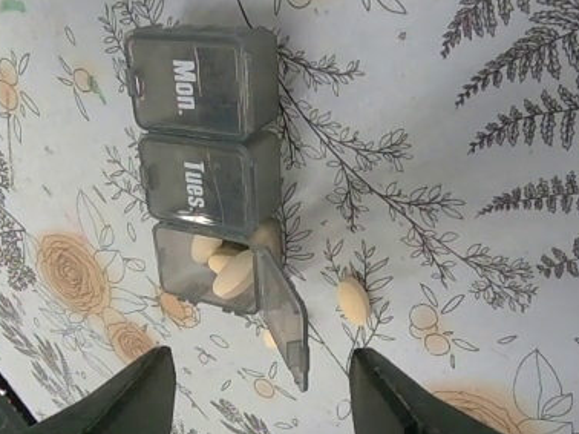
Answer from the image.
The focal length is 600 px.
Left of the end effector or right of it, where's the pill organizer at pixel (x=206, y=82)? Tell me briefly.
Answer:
Should be left.
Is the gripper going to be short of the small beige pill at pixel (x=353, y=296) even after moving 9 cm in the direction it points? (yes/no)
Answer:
No.
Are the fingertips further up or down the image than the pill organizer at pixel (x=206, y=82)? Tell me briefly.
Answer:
In the image, the fingertips appear further down.
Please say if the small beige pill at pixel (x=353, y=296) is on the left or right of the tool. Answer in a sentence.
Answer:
The answer is right.
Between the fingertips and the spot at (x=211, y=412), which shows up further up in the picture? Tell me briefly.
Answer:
The fingertips are further up in the picture.
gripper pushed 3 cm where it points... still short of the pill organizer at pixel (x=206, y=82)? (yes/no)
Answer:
Yes.
